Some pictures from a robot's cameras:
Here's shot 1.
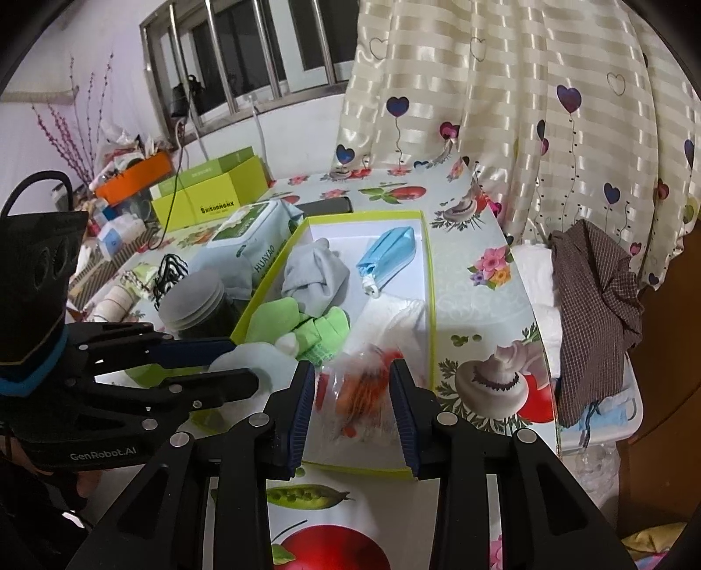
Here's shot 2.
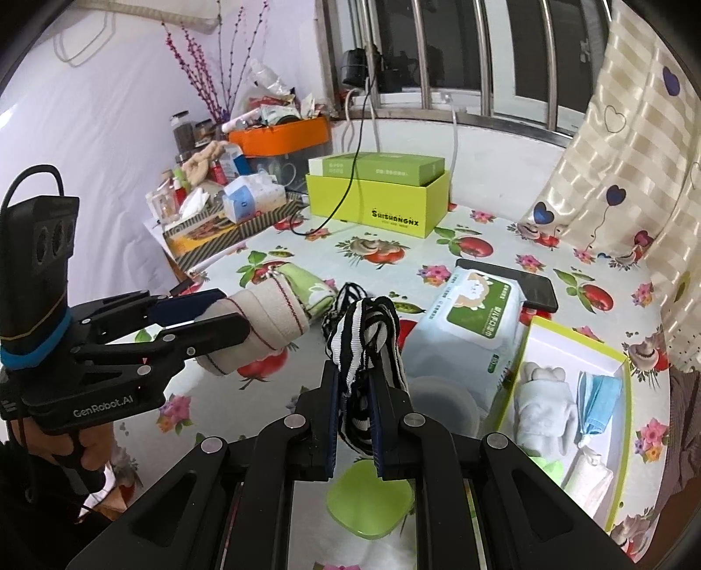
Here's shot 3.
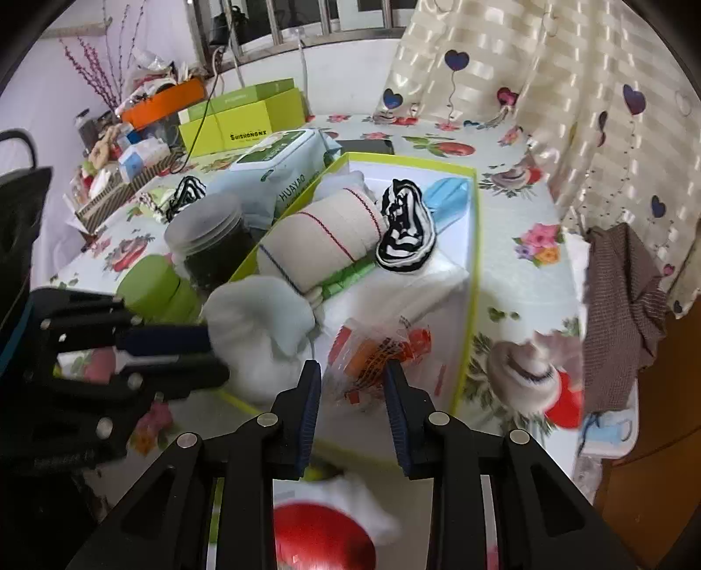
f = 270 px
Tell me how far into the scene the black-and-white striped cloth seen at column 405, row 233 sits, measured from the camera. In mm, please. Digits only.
163

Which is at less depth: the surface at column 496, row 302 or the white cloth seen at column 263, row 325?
white cloth seen at column 263, row 325

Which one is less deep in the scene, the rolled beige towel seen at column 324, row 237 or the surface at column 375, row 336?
surface at column 375, row 336

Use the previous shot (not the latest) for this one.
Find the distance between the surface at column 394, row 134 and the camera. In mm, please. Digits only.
556

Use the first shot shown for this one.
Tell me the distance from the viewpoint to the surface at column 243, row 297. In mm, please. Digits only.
253

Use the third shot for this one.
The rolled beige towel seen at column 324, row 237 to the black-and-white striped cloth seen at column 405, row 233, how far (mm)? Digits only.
51

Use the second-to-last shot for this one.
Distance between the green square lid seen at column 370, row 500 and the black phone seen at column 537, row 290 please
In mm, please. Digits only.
349

